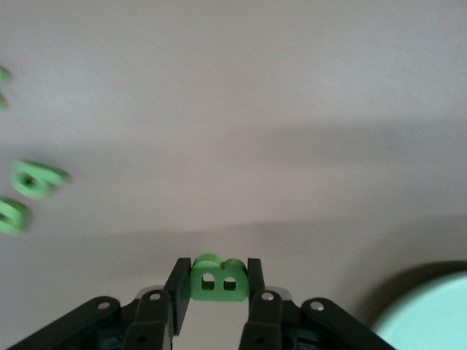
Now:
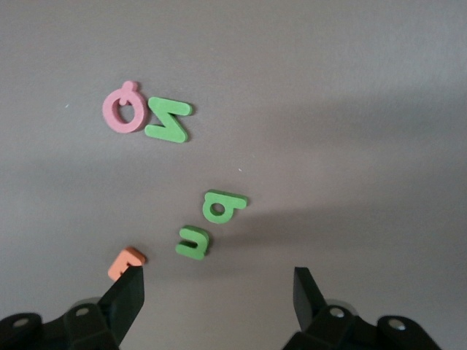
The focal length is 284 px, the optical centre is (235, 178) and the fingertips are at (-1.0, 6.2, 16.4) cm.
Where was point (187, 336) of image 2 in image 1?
out of view
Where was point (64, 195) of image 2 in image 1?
out of view
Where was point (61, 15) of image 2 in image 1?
out of view
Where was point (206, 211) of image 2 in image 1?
[16, 181]
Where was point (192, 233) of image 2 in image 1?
[2, 205]
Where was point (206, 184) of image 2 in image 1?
[18, 152]
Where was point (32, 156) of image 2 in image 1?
out of view
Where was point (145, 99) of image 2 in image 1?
out of view
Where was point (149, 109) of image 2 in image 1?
out of view
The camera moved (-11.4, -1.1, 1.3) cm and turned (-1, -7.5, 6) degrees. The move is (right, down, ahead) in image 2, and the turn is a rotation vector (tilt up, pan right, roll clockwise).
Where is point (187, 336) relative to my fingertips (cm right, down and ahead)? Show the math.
In image 1: out of view, so can't triangulate
Depth ≈ 25.7 cm
Right of the camera ≈ -4.4 cm
Down from the camera ≈ 14.5 cm
From the fingertips = (right, down, depth) - fingertips = (-4.4, 14.5, 25.7) - (-1.0, 6.2, 16.4) = (-3.4, 8.3, 9.3) cm
Is that point where the fingertips would close? no
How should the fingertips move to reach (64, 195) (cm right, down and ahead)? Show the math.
In image 1: out of view, so can't triangulate
Depth ≈ 23.9 cm
Right of the camera ≈ -14.6 cm
Down from the camera ≈ 1.4 cm
From the fingertips = (right, down, depth) - fingertips = (-14.6, 1.4, 23.9) - (-1.0, 6.2, 16.4) = (-13.6, -4.8, 7.5) cm
Is that point where the fingertips would close? no
